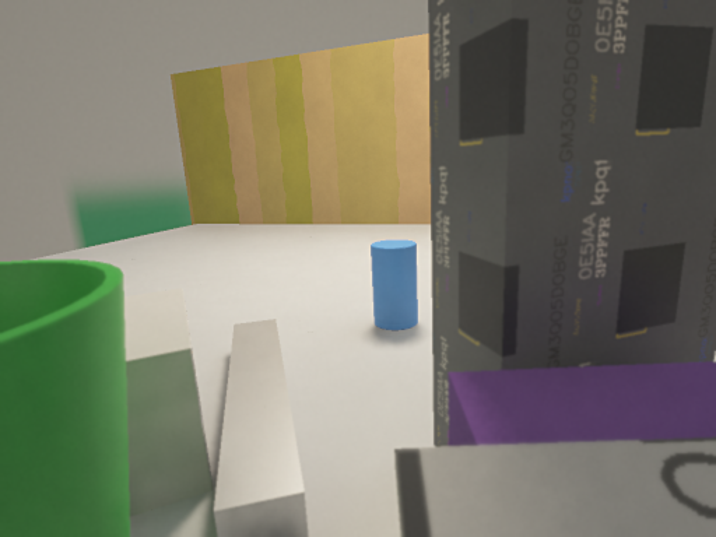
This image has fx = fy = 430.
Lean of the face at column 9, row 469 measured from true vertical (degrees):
8
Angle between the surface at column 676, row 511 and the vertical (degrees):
72
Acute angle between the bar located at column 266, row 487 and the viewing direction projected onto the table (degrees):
13
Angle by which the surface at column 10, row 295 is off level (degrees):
82
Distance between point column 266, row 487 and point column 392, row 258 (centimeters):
16.5
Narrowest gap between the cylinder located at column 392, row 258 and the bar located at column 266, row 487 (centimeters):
6.5
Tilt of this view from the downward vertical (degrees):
76
